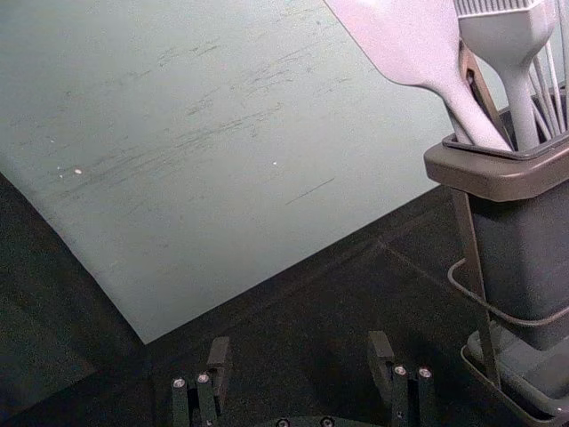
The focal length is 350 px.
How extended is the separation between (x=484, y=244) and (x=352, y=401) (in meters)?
0.167

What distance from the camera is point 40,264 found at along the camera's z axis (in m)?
0.535

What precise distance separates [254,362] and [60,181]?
458 millimetres

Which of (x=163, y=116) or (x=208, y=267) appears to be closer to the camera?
(x=163, y=116)

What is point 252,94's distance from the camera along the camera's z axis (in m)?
0.632

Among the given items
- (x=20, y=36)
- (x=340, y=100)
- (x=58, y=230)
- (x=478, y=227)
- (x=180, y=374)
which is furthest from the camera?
(x=340, y=100)

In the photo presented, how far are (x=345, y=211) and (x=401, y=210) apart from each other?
311mm

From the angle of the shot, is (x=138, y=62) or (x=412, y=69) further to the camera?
(x=138, y=62)

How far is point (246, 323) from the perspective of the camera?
14.93 inches

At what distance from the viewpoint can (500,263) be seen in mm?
173

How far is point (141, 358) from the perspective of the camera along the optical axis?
0.386 m

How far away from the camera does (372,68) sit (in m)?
0.697

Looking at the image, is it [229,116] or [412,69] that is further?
[229,116]

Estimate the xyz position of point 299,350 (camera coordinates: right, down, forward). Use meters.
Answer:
(0.012, 0.133, 0.326)

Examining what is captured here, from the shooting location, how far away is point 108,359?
23.80 inches

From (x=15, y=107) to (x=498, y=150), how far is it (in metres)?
0.634

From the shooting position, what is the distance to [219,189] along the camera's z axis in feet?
2.179

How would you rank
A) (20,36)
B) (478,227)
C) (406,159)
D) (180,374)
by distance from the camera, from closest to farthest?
(478,227) < (180,374) < (20,36) < (406,159)

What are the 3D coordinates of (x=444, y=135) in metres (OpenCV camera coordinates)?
(0.364, -0.167, 0.802)

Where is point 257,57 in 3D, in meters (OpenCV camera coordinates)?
(-0.050, -0.266, 0.616)

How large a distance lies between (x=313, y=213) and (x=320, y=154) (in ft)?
0.411

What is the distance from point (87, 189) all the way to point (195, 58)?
0.285 meters

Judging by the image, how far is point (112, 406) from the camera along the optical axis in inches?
13.48
